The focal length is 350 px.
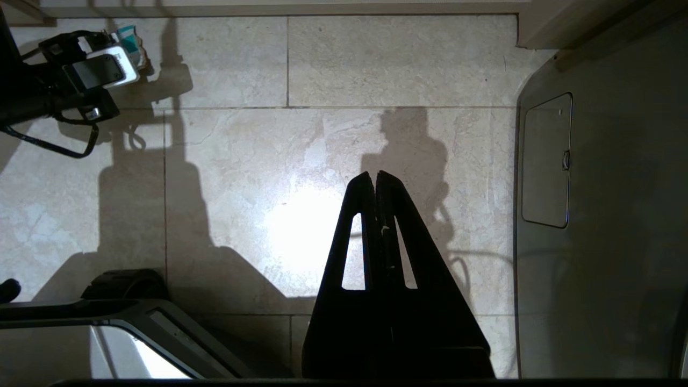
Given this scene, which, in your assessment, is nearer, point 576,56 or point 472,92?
point 576,56

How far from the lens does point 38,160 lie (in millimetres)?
558

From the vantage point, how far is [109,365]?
31.2 centimetres

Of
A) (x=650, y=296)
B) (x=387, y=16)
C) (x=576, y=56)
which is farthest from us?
(x=387, y=16)

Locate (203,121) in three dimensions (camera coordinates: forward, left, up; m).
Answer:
(0.553, 0.227, 0.114)

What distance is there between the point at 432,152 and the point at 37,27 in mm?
657

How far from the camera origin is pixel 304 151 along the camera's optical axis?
0.552 m

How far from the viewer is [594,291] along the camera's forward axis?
37.3cm

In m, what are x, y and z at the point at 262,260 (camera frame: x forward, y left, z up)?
(0.558, 0.136, -0.108)

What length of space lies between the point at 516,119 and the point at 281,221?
0.405m

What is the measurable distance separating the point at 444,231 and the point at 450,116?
7.14 inches

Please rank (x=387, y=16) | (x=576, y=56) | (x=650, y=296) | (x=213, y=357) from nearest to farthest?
(x=650, y=296) → (x=213, y=357) → (x=576, y=56) → (x=387, y=16)

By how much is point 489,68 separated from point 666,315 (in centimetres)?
39.5

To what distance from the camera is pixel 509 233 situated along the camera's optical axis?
55.6cm

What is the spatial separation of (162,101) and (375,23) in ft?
1.180

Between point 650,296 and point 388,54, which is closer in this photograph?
point 650,296

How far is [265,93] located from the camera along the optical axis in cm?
55.0

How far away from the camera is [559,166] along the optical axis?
0.431m

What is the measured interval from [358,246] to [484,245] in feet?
0.662

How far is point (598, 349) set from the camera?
1.204 ft

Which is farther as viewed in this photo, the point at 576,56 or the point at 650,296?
the point at 576,56

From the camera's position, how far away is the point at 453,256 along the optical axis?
55.8cm

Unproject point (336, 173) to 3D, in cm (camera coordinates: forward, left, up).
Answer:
(55.3, 1.6, 3.1)
